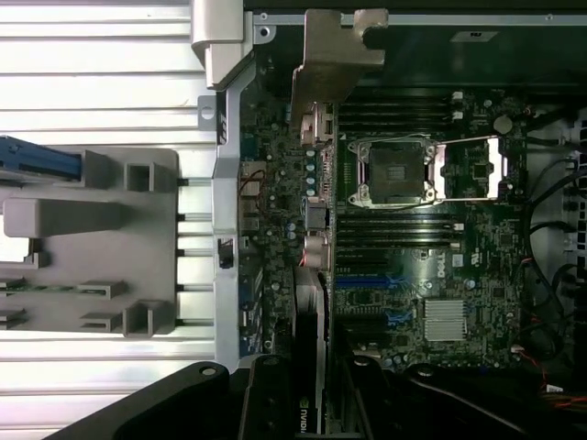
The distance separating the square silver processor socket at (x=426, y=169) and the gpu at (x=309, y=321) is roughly 30 cm.
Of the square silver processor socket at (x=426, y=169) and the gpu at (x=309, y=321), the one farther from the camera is the square silver processor socket.
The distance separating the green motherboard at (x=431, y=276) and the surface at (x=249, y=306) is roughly 21 cm.
